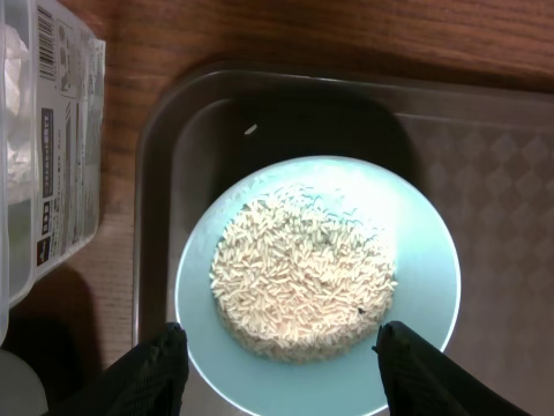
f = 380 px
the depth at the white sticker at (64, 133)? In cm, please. Somewhere near 14.2 cm.
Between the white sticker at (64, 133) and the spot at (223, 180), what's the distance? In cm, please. About 7.6 cm apart.
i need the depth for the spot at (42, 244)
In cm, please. The depth is 13.0 cm.
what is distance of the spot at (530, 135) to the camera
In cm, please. It's roughly 19.9 cm from the lens.
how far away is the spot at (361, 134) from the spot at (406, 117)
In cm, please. It comes to 2.5 cm.
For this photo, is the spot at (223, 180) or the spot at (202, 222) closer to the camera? The closer one is the spot at (202, 222).
